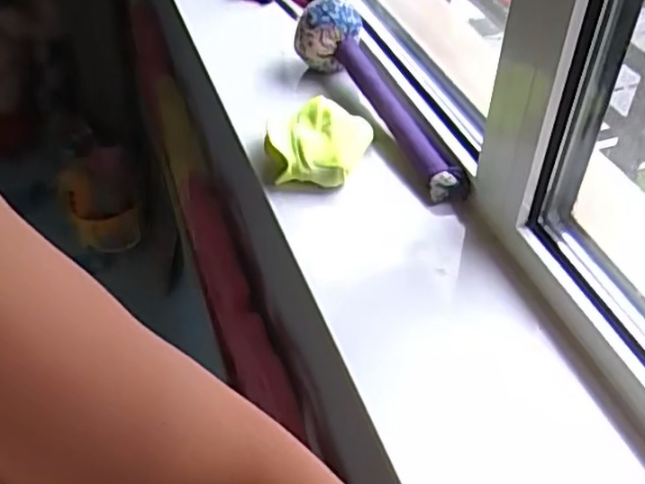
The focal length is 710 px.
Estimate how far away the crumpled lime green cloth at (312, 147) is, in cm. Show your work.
Edge pixels: (264, 139), (373, 139)
True size ≈ 11.2 cm
Size in pixels = 373 − 264 = 109 px
Depth = focal length × true size ÷ size in pixels = 710 × 11.2 ÷ 109 = 73.0 cm
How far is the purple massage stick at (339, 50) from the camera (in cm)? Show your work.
Edge pixels: (308, 4), (439, 203)
True size ≈ 25.5 cm
Size in pixels = √((439 − 308)² + (203 − 4)²) = 238 px
Depth = focal length × true size ÷ size in pixels = 710 × 25.5 ÷ 238 = 76.1 cm
